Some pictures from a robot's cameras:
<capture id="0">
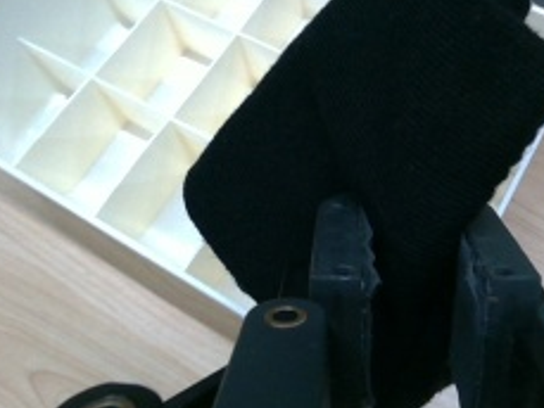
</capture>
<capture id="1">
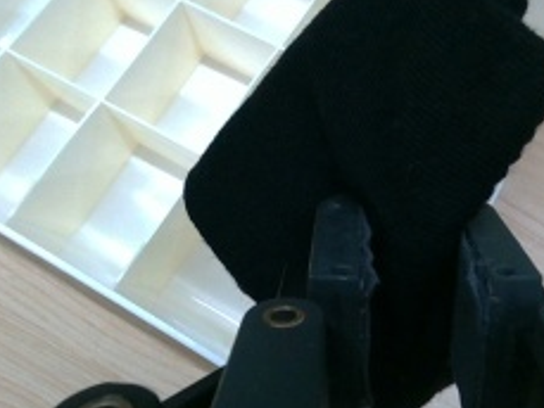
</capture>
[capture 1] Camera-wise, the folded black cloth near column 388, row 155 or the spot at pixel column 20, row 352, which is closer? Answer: The folded black cloth near column 388, row 155 sits closer.
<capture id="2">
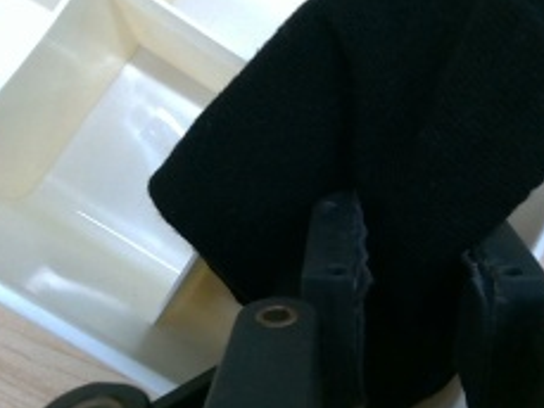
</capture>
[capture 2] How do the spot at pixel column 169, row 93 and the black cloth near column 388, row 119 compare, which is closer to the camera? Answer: Pretty sure it's the black cloth near column 388, row 119.
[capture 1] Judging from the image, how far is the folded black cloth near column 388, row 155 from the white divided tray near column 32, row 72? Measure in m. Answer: I get 0.239 meters.
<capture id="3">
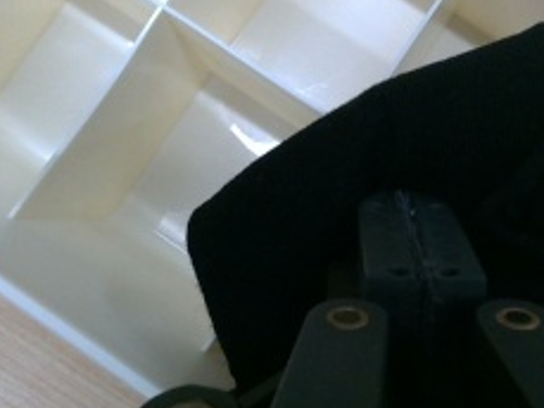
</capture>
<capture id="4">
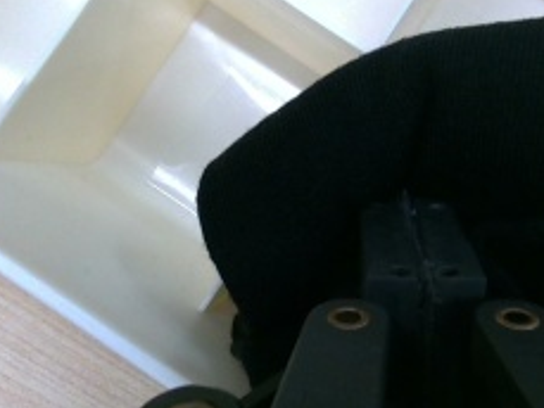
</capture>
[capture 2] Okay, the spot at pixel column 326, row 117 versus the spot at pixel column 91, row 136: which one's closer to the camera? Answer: It's the spot at pixel column 326, row 117.
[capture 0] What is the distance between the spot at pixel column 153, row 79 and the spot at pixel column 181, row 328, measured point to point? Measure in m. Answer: That's roughly 0.161 meters.
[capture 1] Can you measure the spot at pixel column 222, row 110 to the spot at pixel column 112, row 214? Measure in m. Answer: Straight line: 0.080 meters.
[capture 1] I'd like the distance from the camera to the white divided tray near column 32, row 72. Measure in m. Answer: That's 0.278 meters.
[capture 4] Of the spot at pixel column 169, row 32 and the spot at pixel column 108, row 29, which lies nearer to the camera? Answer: The spot at pixel column 108, row 29 is closest.
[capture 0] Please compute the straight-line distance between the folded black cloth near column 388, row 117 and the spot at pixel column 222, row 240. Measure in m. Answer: I get 0.048 meters.
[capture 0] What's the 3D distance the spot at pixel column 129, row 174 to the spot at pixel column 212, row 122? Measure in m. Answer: It's about 0.066 meters.
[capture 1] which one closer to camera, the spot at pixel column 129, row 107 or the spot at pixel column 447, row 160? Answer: The spot at pixel column 447, row 160 is nearer.
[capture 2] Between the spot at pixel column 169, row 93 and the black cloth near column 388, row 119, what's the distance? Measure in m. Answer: About 0.101 meters.
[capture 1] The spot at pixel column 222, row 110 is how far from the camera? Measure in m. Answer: It's 0.293 meters away.
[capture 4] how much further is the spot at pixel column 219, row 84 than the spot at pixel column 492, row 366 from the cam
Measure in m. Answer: 0.095 meters.
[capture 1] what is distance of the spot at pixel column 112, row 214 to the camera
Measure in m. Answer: Estimated at 0.282 meters.
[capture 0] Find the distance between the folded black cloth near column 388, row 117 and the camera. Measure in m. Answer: Around 0.091 meters.
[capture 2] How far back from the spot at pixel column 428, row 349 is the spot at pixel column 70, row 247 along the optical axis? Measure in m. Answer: 0.080 meters.
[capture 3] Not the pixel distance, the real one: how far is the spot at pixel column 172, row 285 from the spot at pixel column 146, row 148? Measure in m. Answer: Estimated: 0.045 meters.
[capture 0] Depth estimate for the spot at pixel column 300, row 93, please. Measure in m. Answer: Maybe 0.101 meters.
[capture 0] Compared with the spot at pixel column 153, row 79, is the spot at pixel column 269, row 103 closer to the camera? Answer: Yes
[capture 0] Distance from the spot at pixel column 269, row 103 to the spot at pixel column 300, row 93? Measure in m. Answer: approx 0.007 meters
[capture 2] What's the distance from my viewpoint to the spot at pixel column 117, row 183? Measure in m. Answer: Its depth is about 0.171 meters.
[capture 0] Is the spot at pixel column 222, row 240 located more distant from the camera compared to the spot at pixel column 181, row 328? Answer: No
